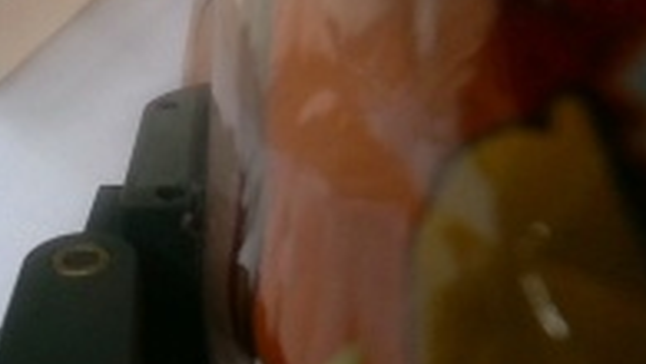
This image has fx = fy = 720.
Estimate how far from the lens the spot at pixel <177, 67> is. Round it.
roughly 22 centimetres
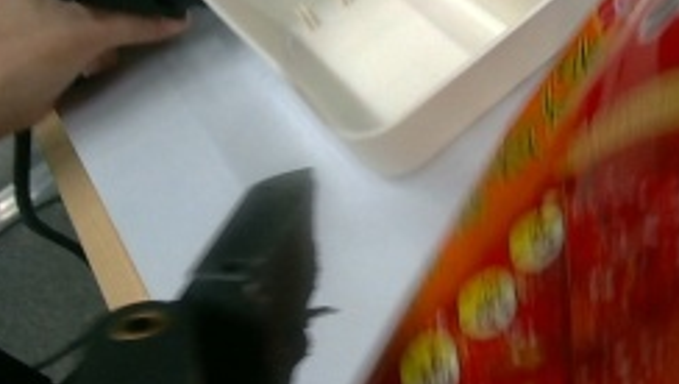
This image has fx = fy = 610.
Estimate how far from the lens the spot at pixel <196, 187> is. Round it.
roughly 34 centimetres
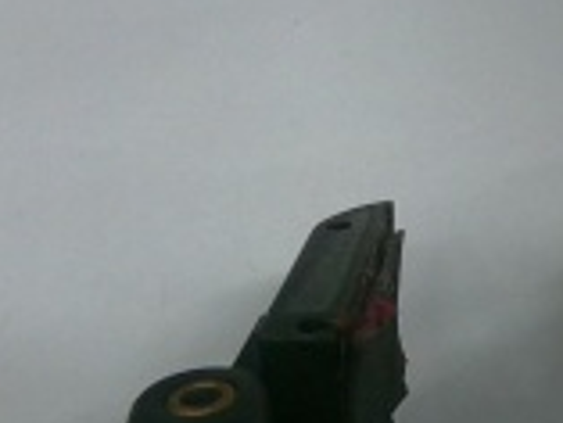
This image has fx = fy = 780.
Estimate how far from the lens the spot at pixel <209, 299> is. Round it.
roughly 13 centimetres
